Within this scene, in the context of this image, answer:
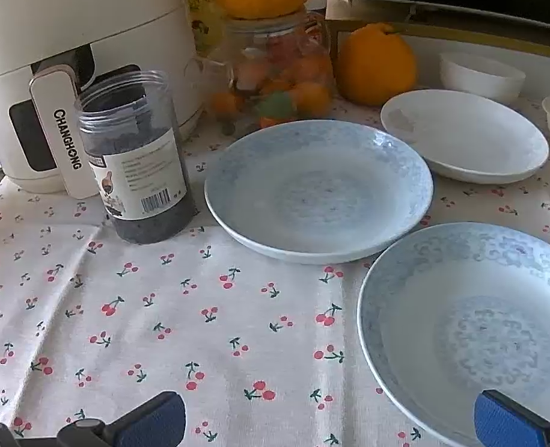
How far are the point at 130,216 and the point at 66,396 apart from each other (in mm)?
139

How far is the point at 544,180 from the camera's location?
0.38 meters

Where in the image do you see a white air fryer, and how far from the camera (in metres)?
(69, 32), 0.314 metres

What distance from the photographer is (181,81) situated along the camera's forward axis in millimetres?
400

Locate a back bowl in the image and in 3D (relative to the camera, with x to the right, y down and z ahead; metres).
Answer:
(481,74), at (0.224, -0.175, 0.445)

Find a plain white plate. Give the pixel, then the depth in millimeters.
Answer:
(466,135), 443 millimeters

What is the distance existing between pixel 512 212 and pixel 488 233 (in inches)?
3.06

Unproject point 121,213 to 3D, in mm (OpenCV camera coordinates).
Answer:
(-116, -10, 325)

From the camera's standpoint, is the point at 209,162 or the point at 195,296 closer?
the point at 195,296

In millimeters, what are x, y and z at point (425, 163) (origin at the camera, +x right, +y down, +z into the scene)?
(117, -50, 338)

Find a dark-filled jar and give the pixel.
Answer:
[135,159]

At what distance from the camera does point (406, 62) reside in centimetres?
45.7

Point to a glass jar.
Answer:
[282,68]

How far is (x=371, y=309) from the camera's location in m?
0.25

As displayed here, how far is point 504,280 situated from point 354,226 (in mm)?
116

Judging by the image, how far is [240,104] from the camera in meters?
0.42

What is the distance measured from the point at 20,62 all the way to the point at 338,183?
293 millimetres

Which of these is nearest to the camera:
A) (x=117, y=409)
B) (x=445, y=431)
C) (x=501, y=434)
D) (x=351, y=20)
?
(x=501, y=434)

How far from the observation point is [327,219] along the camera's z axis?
337 millimetres

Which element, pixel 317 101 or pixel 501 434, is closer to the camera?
pixel 501 434

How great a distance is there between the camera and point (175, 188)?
0.33 meters

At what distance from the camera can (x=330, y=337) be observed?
0.26 m
